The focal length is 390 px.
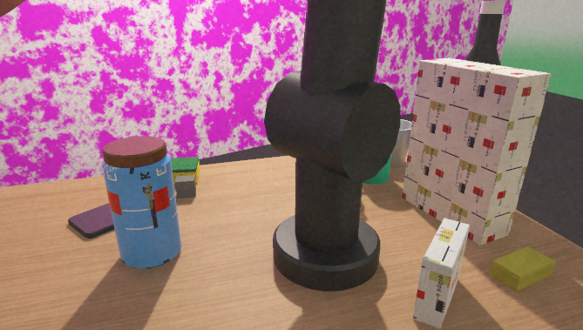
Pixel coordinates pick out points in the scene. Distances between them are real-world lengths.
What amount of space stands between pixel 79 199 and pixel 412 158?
21.39 inches

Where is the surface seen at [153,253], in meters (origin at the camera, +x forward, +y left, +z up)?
(0.462, 0.164, -0.106)

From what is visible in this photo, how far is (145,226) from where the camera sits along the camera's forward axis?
445 mm

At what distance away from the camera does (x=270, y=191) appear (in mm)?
669

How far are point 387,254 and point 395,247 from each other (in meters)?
0.02

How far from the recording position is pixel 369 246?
0.46m

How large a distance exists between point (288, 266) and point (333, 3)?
279 millimetres

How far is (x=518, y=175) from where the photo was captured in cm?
50.5

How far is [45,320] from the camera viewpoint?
0.39 meters

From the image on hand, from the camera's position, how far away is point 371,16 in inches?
14.33

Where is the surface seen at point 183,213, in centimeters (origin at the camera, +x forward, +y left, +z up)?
(59.8, 16.7, -7.5)

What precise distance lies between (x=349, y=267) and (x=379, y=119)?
0.16 meters

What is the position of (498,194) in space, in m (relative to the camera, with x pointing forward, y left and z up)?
(0.501, -0.263, -0.038)

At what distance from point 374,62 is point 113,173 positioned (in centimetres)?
29.7

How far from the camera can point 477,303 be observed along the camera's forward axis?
1.389 feet

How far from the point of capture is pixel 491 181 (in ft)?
1.61

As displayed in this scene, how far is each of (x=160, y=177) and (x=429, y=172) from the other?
382mm

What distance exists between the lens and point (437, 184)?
1.886 feet
